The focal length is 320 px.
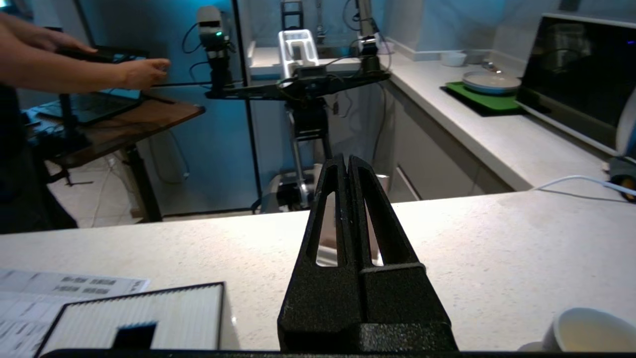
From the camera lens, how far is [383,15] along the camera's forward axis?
200.6cm

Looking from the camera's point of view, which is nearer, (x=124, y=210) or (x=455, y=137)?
(x=455, y=137)

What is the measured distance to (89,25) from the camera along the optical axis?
1.283m

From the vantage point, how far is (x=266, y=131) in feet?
5.884

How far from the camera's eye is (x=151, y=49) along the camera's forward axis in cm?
137.5

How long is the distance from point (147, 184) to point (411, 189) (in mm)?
1141

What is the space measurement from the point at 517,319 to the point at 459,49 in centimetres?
152.4

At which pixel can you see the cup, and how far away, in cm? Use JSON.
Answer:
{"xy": [592, 329], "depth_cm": 31.5}

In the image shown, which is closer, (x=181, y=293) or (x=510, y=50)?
(x=181, y=293)

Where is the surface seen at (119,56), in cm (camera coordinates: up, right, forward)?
(48.8, -75.9, 121.1)

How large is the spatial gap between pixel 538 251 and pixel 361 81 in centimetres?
104.7

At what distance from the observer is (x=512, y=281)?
1.541ft

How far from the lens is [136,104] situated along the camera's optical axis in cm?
120.4

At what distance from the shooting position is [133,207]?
1.887m

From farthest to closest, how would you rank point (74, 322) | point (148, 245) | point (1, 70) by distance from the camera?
point (1, 70), point (148, 245), point (74, 322)

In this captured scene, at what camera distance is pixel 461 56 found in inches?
59.29

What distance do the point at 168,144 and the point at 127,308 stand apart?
1.610 meters

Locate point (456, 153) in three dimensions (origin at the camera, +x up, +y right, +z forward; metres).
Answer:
(0.099, 0.427, 1.011)
